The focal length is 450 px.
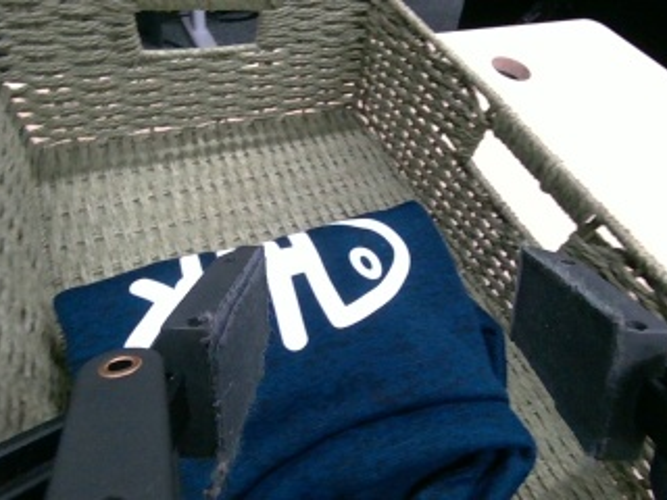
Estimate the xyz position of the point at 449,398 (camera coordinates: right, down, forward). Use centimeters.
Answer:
(5.4, 7.0, 20.9)

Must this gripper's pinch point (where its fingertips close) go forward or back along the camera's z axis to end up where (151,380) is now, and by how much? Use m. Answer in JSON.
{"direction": "back", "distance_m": 0.049}

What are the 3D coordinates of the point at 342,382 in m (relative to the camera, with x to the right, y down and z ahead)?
(0.005, 0.060, 0.206)

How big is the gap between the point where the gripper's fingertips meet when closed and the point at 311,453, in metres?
0.11

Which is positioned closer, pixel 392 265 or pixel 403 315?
pixel 403 315

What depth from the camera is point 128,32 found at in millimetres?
291

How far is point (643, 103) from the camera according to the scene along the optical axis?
1.713ft

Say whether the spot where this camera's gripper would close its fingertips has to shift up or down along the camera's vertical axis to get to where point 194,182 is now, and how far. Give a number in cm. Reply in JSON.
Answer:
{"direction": "up", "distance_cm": 5.7}

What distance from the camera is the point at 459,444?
0.20 metres

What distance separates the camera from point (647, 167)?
0.45 meters

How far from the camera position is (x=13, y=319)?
7.15 inches

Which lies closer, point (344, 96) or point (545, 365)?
point (545, 365)

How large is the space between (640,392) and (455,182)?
248 millimetres

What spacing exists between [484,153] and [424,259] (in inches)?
7.79

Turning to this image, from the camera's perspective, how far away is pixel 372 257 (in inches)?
9.88

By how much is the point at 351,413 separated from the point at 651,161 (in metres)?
0.44

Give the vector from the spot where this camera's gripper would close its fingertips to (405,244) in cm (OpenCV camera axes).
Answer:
(2.8, -1.1, 15.2)

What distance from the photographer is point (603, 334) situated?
72 millimetres

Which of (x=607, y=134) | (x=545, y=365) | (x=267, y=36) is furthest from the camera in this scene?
(x=607, y=134)

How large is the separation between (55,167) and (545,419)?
0.36 metres

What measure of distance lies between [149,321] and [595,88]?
554mm

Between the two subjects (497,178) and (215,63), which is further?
(497,178)

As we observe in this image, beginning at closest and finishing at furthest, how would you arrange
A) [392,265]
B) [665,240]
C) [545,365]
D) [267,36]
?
1. [545,365]
2. [392,265]
3. [267,36]
4. [665,240]

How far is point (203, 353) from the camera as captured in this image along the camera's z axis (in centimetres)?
7.1

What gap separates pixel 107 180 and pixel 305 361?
0.21 m

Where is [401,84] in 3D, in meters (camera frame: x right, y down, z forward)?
(0.051, -0.123, 0.334)

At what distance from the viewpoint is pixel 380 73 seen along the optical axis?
13.85 inches
